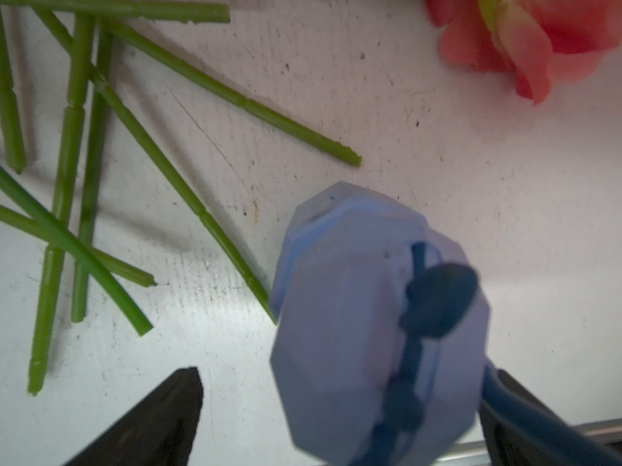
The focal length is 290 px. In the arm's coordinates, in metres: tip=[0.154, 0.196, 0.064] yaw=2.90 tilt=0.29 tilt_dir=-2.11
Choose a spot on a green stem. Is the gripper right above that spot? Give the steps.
Green stem: pixel (7, 110)
Spot straight below the gripper: (337, 300)
Offset right in the picture ≈ -0.139 m
Offset up in the picture ≈ 0.088 m
Picture right, in the arm's axes = (cos(yaw), sin(yaw)) = (cos(2.90), sin(2.90)) = (-0.971, 0.239)
Picture up, in the arm's axes = (-sin(yaw), cos(yaw)) = (-0.239, -0.971)
Move = offset right · picture right + offset up · picture up = -0.139 · (-0.971, 0.239) + 0.088 · (-0.239, -0.971) = (0.114, -0.119) m
Goal = tip + move = (0.154, 0.196) + (0.114, -0.119) = (0.268, 0.077) m
Distance to move = √(0.114² + (-0.119)²) = 0.165 m
Lined up (within 0.02 m)? 0.165 ≥ 0.02, so no
